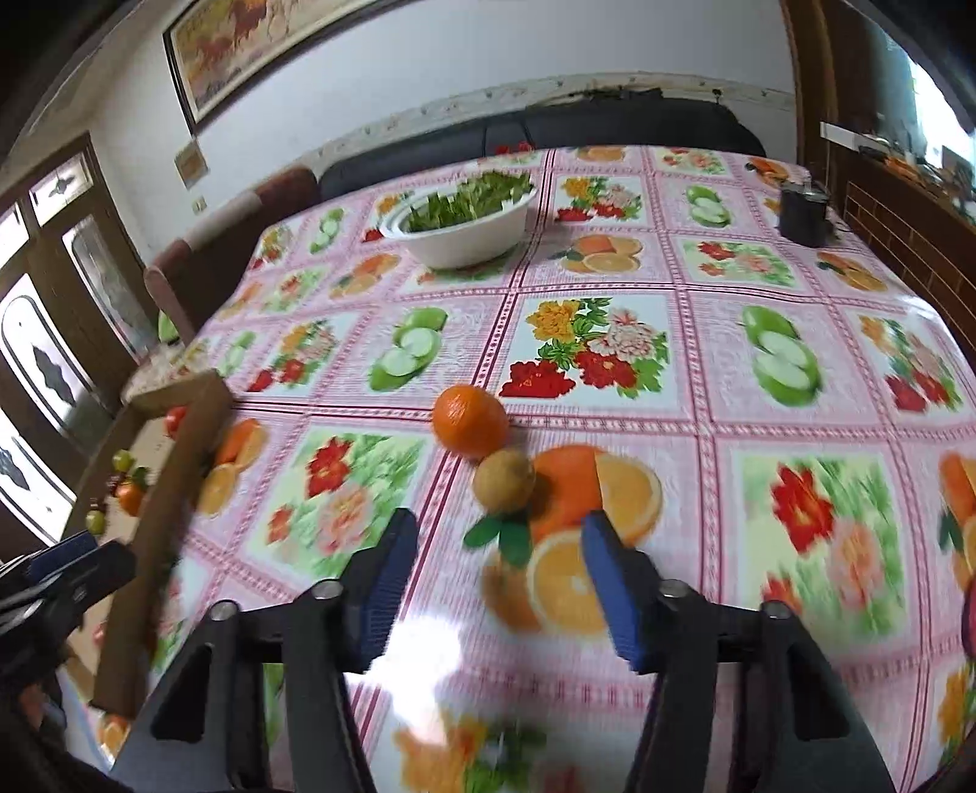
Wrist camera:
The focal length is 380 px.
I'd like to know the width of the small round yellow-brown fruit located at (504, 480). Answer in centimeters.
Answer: 2.7 cm
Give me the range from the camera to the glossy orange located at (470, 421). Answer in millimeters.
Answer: 164 mm
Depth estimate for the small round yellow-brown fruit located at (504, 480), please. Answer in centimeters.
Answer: 14.8 cm
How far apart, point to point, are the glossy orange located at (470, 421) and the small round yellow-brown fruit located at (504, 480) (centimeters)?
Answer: 3.2 cm
